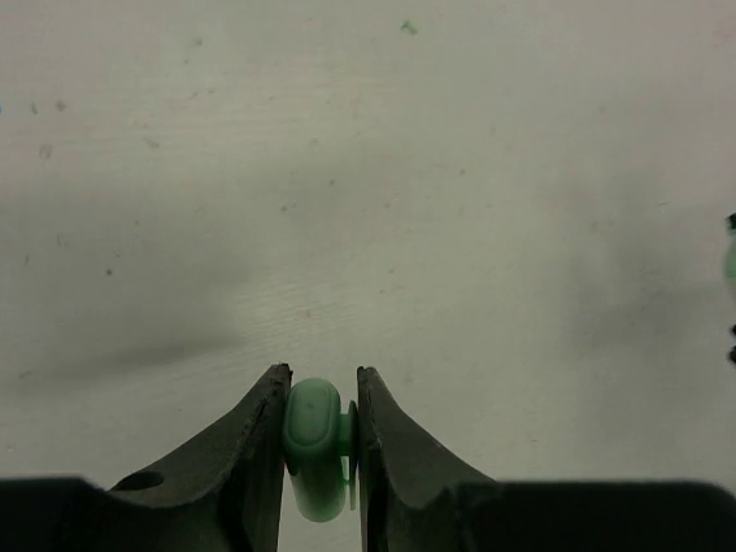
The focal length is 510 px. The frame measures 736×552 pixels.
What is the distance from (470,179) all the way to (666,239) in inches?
6.53

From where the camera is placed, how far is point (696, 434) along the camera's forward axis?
1.283 feet

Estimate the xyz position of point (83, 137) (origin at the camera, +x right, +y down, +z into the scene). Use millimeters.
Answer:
(-99, -48, 173)

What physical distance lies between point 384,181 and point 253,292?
7.7 centimetres

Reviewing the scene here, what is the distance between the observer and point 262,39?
0.641ft

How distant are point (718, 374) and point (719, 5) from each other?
259 mm

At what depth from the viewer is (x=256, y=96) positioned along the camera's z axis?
198mm

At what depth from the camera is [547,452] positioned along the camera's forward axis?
31.3 centimetres

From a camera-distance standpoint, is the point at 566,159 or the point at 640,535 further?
the point at 566,159

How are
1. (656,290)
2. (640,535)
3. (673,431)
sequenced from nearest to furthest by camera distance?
(640,535), (656,290), (673,431)

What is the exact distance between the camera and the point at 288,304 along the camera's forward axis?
0.22 metres

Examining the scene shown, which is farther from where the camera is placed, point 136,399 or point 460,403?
point 460,403

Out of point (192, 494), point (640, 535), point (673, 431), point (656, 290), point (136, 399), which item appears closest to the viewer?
point (640, 535)

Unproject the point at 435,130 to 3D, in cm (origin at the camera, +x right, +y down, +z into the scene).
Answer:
(3.1, -6.8, 23.7)

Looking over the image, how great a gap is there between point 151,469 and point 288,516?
0.18 meters

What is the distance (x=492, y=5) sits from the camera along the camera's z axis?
0.24 meters

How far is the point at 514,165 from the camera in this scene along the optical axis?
26.2 centimetres

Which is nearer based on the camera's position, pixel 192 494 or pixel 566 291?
pixel 192 494

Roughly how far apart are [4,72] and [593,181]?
278mm

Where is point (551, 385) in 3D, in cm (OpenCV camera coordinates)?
(11.0, 6.6, 30.4)

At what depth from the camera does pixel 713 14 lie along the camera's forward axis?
0.31 metres

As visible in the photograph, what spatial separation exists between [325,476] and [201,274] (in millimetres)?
109

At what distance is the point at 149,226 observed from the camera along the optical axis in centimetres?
18.8
